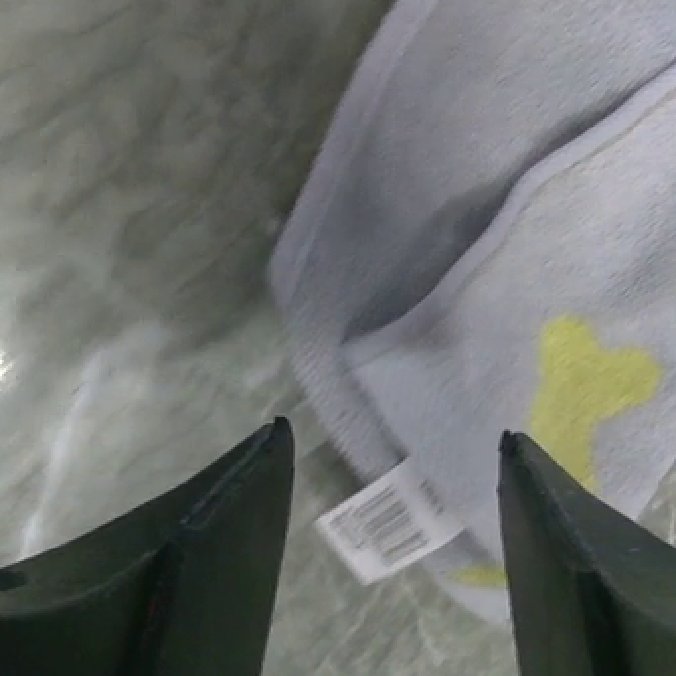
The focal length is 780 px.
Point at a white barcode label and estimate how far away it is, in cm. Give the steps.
Location: (390, 526)
Opposite edges: (341, 558), (431, 498)
Apparent size = √((431 − 341)² + (558 − 498)²) = 108 px
Physical size ≈ 2.7 cm
Distance from the camera = focal length × physical size / apparent size = 780 × 2.7 / 108 = 19.5 cm
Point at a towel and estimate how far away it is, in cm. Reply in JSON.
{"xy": [552, 240], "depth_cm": 19.2}
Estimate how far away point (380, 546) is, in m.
0.197
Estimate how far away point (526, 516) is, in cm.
11.4
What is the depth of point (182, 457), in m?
0.181
